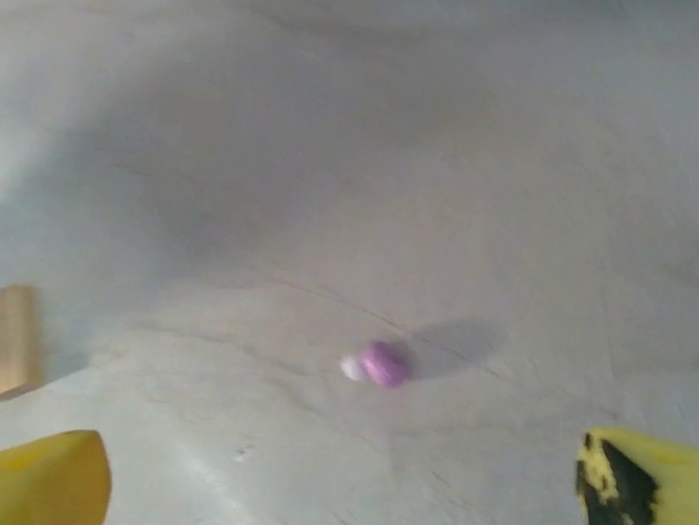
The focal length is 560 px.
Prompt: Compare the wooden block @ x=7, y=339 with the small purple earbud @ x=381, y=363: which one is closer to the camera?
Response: The small purple earbud.

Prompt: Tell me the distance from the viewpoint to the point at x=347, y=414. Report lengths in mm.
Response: 250 mm.

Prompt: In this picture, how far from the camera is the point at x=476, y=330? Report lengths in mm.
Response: 243 mm.

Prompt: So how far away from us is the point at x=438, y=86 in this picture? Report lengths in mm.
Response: 278 mm.

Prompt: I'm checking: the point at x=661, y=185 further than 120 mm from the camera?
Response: Yep.

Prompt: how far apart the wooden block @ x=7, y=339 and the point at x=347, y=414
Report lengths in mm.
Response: 195 mm.

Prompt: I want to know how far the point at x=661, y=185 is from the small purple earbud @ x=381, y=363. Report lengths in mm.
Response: 139 mm.

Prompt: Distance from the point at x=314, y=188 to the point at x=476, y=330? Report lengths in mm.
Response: 107 mm.

